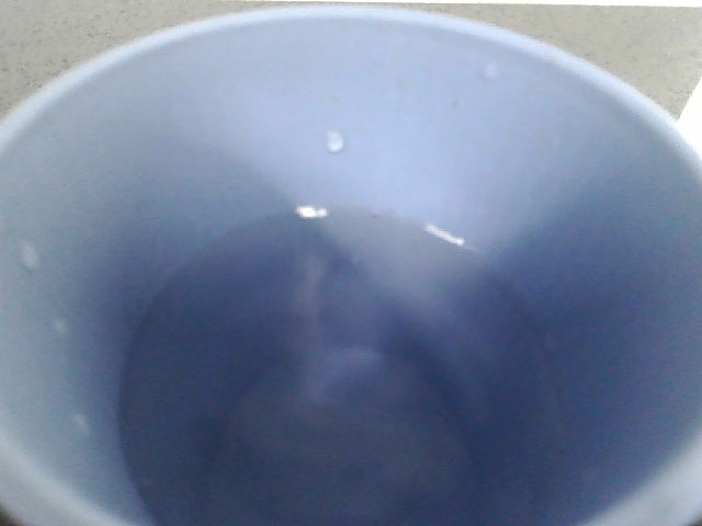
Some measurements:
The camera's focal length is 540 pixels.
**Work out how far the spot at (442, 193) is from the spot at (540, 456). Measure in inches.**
Around 2.4 in.

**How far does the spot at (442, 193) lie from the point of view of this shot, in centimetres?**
Around 12.6 cm.

